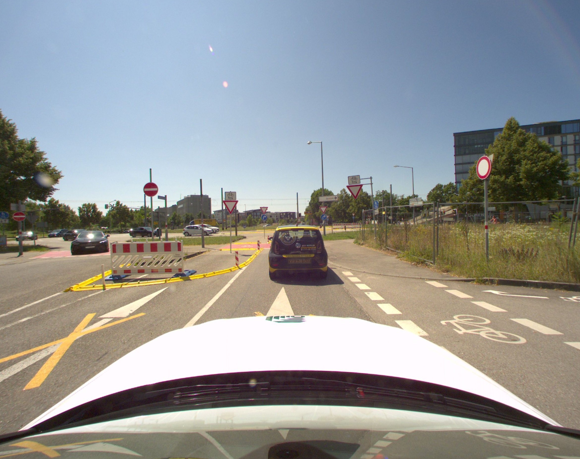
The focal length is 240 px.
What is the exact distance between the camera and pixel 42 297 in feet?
17.2

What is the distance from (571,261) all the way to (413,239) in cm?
456

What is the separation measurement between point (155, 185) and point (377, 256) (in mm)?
9612

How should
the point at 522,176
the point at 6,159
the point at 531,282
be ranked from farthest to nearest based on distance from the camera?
1. the point at 522,176
2. the point at 6,159
3. the point at 531,282

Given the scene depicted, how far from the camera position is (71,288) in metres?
6.08

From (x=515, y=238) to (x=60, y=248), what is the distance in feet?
101

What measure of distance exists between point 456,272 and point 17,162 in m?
32.9

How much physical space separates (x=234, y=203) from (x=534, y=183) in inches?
1460

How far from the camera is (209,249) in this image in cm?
1420

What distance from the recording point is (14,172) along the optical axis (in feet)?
65.4

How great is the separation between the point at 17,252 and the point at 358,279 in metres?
25.5

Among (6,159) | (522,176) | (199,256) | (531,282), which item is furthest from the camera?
(522,176)

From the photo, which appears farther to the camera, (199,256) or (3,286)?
(199,256)

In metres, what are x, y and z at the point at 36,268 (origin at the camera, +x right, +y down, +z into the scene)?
(-10.49, 1.56, 9.63)

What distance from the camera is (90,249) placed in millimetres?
15328

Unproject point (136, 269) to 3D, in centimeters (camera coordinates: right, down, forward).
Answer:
(-473, 120, 728)

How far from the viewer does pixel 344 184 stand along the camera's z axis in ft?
49.0

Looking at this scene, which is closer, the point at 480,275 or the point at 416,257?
the point at 480,275

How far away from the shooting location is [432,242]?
7832 millimetres

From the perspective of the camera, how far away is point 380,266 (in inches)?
316

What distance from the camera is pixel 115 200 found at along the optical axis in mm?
70584

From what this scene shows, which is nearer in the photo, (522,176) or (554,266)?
(554,266)

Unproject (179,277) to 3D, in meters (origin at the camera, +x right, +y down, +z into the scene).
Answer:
(-3.26, 1.38, 6.98)
